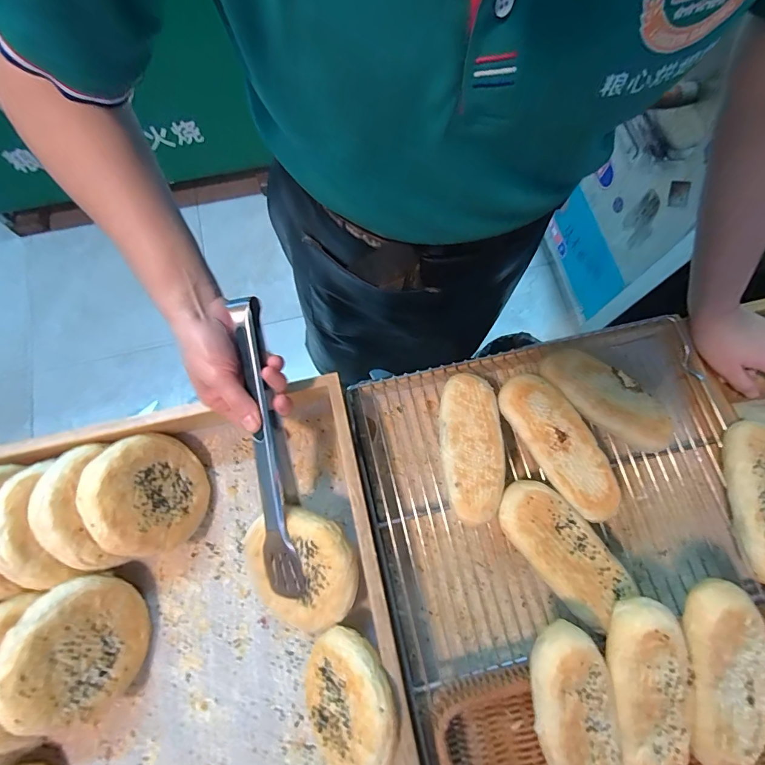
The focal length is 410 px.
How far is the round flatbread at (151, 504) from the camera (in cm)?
40.6
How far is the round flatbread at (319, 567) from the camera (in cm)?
38.0
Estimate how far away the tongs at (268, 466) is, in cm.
37.1
